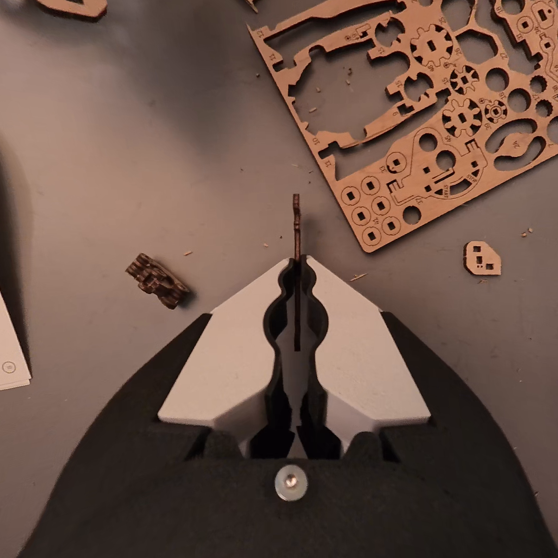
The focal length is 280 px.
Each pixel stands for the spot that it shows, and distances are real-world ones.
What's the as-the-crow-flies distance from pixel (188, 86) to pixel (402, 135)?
12.1 cm
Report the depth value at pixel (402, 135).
15.4 cm
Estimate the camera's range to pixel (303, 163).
15.7 cm
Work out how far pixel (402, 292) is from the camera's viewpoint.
15.2 cm
